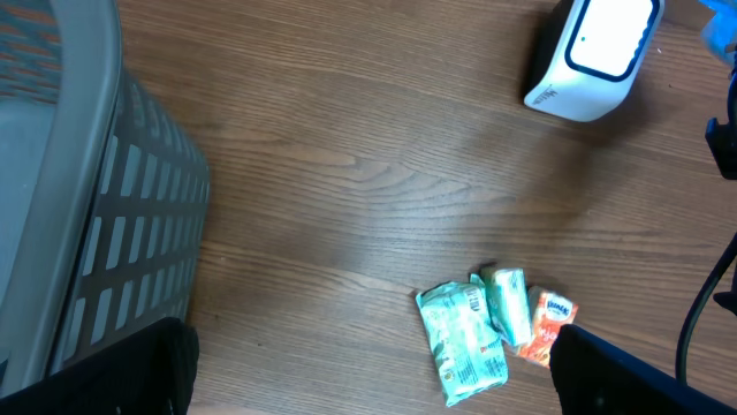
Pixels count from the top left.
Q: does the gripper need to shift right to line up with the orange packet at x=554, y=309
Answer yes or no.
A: yes
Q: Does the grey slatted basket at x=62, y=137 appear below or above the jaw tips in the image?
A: above
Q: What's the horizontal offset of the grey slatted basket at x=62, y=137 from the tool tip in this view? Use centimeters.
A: left by 10
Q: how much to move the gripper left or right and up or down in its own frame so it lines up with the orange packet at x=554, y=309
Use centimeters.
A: right by 20, then down by 20
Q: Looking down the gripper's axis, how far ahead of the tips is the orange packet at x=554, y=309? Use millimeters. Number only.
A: 237
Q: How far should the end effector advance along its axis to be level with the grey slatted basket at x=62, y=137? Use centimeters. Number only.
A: 5
